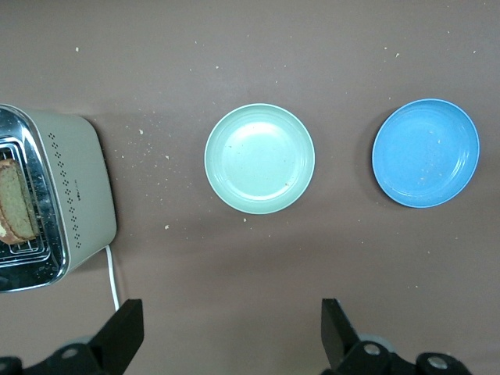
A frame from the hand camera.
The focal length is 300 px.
Estimate the position of the slice with respect to the gripper's fingertips: three numbers x, y, z in cm, camera axes x right, y down, z forward.
-28.2, -4.2, 20.8
Determine where the toaster lies with respect to the gripper's fingertips, reporting x, y, z in cm with camera axes x right, y down, z forward.
-25.9, -11.8, 24.9
